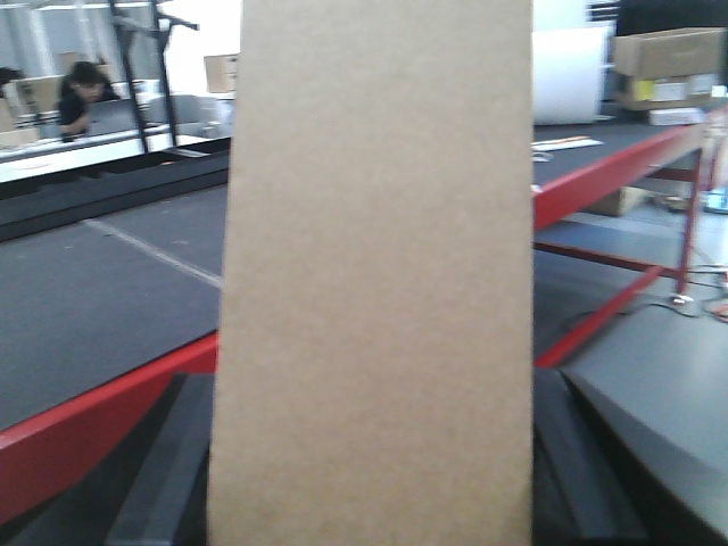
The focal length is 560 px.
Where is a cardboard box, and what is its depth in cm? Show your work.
Pixel: (381, 229)
Edges: (223, 273), (531, 273)
Size in pixels = 531 - 223 = 308 px
Real size: about 4.9 cm
Distance = focal length * real size / size in pixels = 560 * 4.9 / 308 = 8.9 cm
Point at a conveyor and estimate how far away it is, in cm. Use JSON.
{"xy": [101, 283], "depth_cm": 103.6}
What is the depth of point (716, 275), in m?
2.244
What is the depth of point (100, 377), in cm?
72.9
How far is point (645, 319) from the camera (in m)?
2.008
